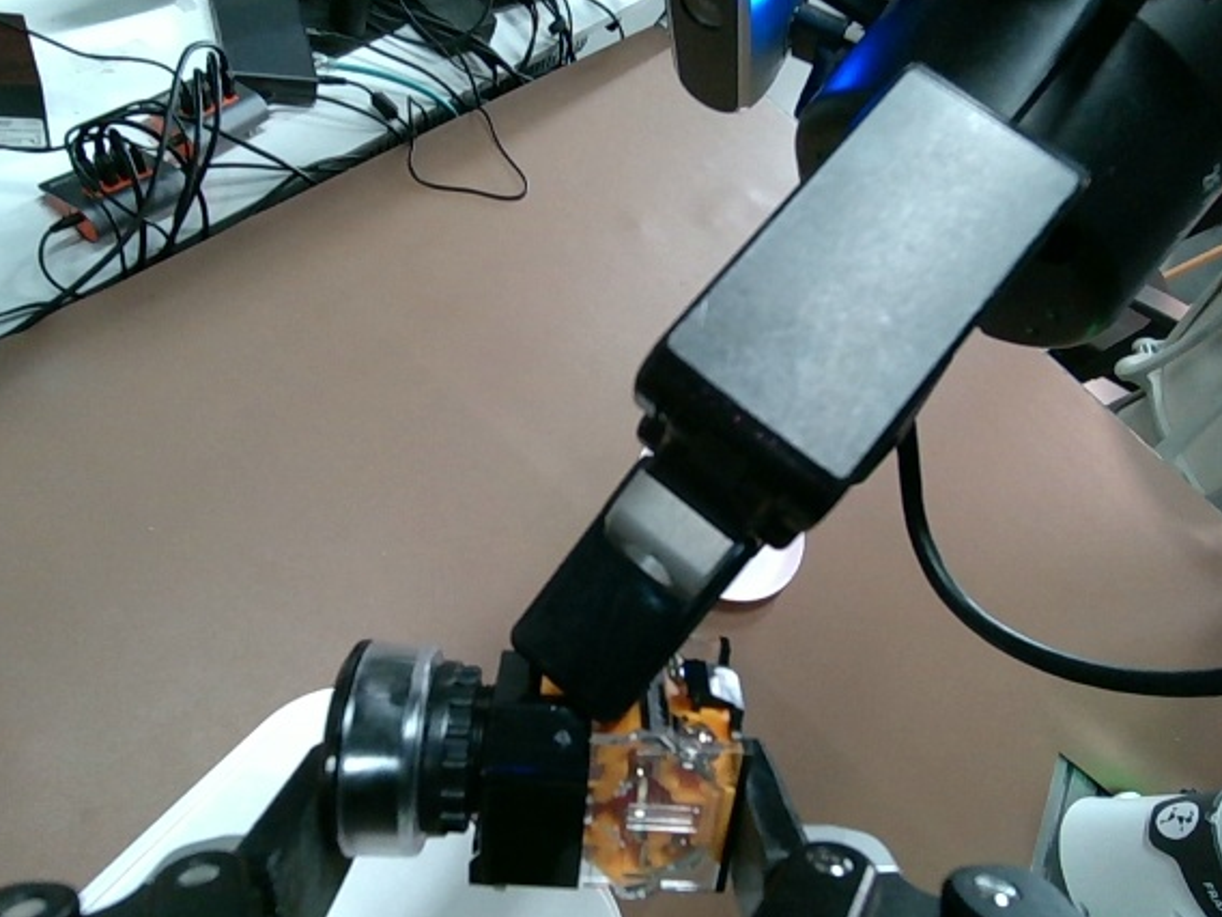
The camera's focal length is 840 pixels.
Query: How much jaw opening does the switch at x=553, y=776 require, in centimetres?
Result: 1.6 centimetres
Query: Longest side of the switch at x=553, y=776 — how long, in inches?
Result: 1.1 inches
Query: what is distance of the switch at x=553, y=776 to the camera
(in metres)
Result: 0.127 metres
